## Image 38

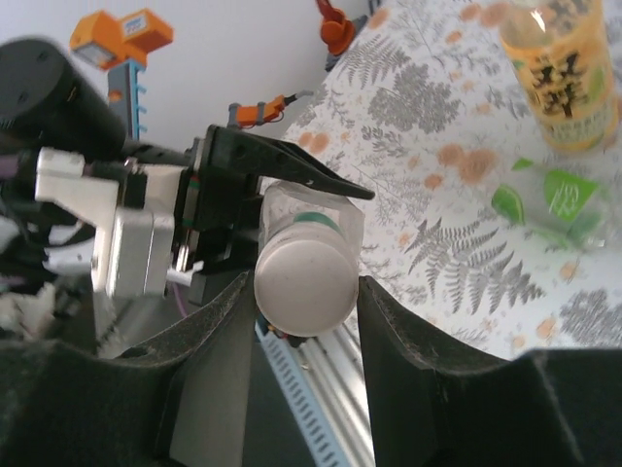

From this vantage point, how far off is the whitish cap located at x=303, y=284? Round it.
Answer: The whitish cap located at x=303, y=284 sits about 0.14 m away.
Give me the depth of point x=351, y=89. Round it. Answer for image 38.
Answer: Point x=351, y=89 sits about 0.64 m away.
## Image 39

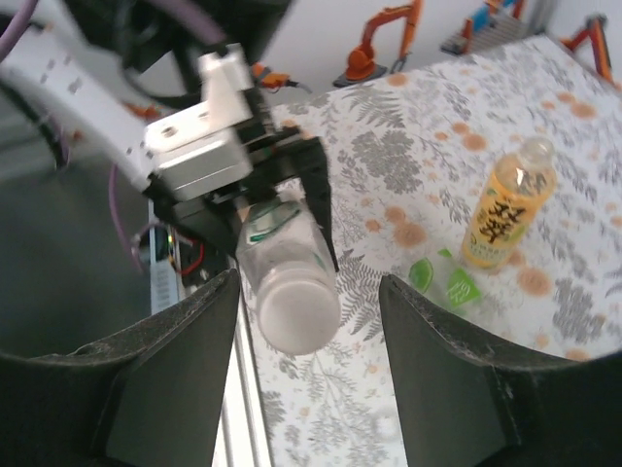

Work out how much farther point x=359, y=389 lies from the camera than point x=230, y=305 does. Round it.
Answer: It's 0.32 m deeper.
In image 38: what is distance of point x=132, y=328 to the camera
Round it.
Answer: I'd say 0.88 m.
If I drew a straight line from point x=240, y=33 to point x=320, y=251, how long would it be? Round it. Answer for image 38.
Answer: Looks like 0.64 m.
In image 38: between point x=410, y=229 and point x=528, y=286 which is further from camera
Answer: Looks like point x=410, y=229.
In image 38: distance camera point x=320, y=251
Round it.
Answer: Point x=320, y=251 sits about 0.13 m away.
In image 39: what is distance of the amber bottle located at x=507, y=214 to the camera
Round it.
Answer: Looks like 0.40 m.
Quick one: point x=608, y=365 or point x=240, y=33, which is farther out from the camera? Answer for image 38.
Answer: Point x=240, y=33 is further away.
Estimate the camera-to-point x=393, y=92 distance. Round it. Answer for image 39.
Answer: Looks like 0.74 m.
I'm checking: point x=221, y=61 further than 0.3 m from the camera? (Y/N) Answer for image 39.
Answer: N.
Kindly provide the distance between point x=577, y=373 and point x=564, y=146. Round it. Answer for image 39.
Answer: My estimate is 0.71 m.
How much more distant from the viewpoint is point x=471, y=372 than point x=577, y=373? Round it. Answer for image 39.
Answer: Approximately 0.02 m.
